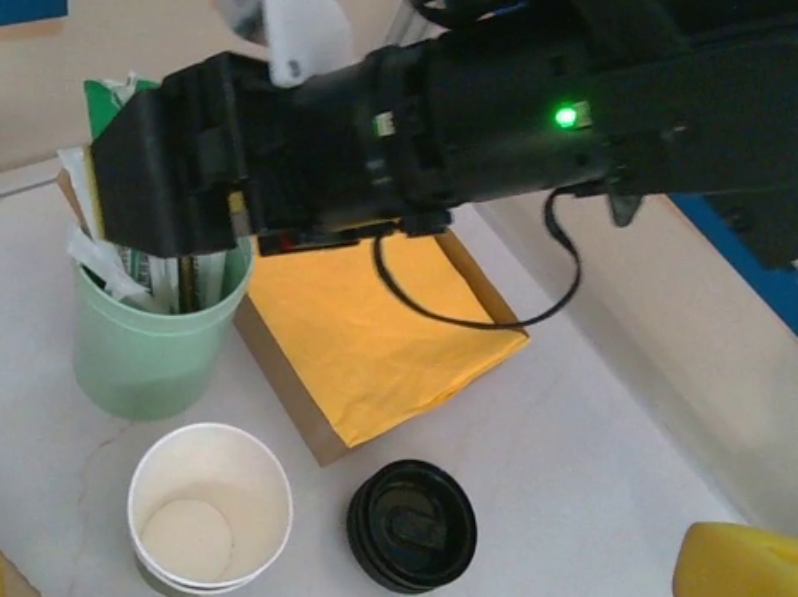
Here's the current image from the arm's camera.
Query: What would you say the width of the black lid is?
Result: ~92mm
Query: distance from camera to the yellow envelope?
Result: ~538mm
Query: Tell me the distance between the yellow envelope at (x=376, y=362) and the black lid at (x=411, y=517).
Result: ~121mm
